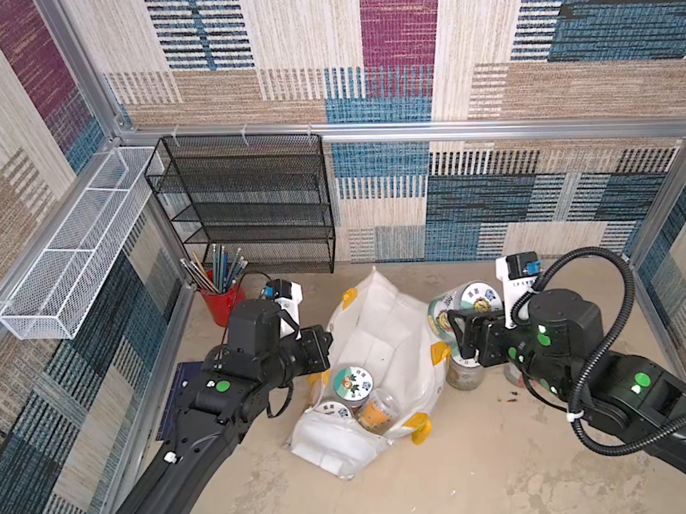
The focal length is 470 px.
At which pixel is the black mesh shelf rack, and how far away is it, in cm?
(262, 202), 111.5 cm
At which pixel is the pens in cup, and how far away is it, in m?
(218, 276), 1.064 m
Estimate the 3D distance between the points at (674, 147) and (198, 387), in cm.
107.1
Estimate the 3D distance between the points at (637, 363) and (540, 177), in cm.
70.4
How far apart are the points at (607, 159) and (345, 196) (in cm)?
60.2
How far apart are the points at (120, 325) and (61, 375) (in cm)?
19.1
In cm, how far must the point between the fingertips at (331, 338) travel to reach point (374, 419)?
18.8
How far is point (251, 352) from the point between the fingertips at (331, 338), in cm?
22.5
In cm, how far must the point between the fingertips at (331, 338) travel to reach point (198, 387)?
27.6
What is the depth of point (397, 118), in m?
0.957
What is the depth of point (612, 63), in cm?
87.8
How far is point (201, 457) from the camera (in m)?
0.482
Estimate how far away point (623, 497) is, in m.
0.857
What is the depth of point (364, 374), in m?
0.923
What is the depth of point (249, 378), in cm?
57.8
